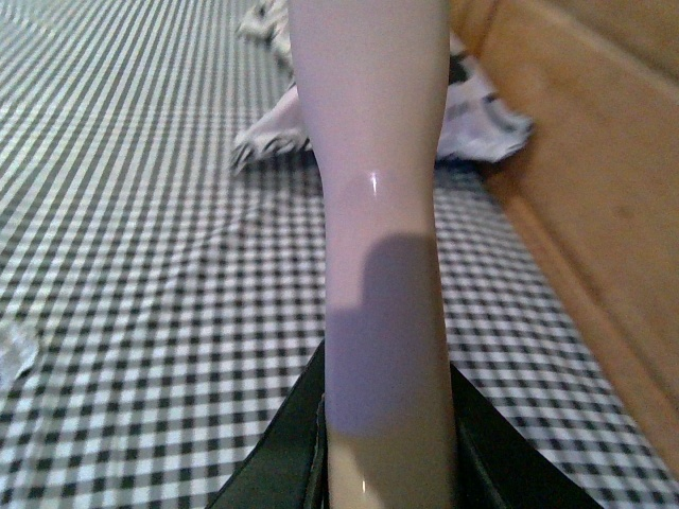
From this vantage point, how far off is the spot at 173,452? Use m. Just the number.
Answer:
0.315
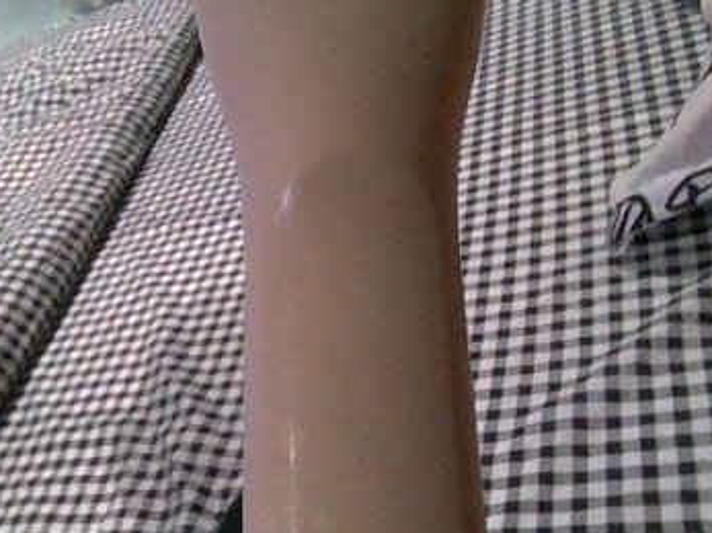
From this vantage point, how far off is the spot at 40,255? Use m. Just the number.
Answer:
0.934
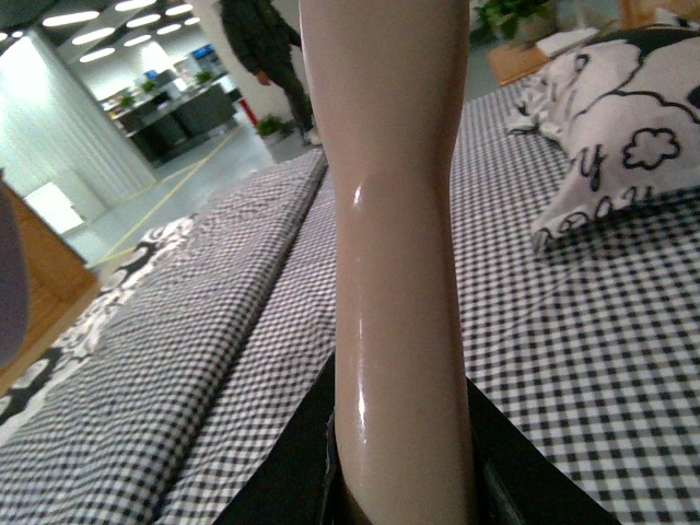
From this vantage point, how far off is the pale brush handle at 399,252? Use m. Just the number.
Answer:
0.078
